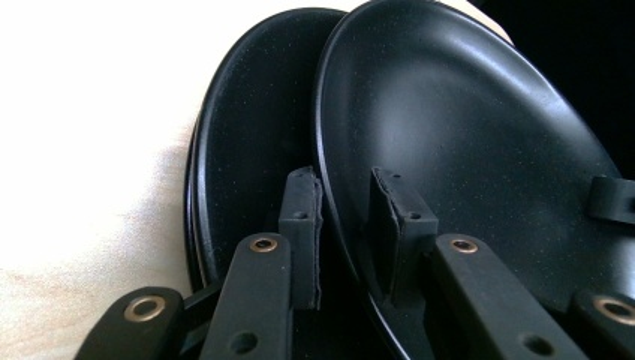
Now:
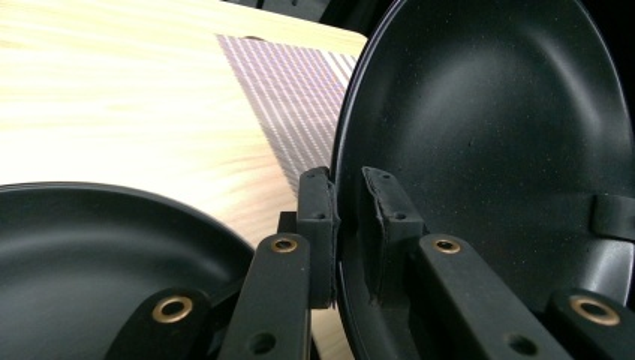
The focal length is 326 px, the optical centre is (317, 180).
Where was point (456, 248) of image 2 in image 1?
on the gripper
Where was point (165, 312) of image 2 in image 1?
on the gripper
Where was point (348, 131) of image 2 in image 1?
moved
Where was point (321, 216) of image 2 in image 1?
on the gripper
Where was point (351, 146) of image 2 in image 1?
moved
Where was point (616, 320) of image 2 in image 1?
on the gripper
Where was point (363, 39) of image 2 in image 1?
[503, 31]
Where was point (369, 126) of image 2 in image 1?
moved
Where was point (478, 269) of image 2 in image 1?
on the gripper
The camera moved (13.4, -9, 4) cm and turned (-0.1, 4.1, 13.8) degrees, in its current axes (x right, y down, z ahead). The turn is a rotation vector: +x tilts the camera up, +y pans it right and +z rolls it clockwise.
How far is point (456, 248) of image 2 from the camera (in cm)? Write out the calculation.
Same point in image 1: it moves with the camera, so can't triangulate
Depth ≈ 7.1 cm
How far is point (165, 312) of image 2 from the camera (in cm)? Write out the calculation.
Same point in image 1: it moves with the camera, so can't triangulate
Depth ≈ 5.7 cm
